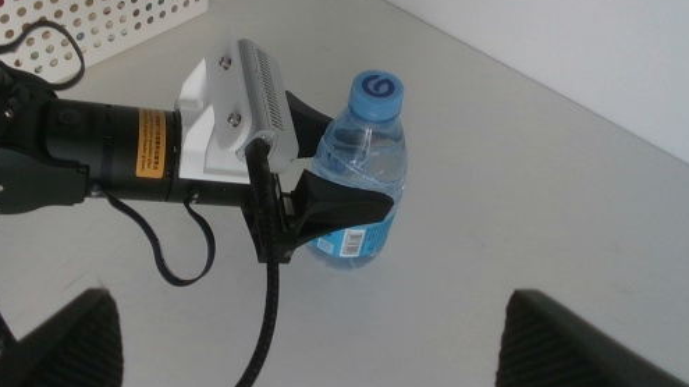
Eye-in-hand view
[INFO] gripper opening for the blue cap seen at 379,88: 0.031 m
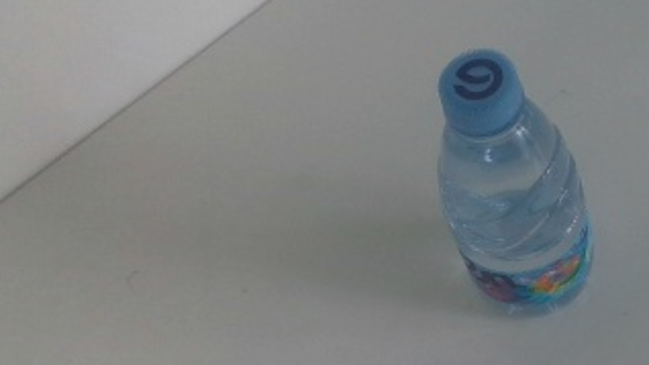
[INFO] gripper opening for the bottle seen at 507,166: 0.059 m
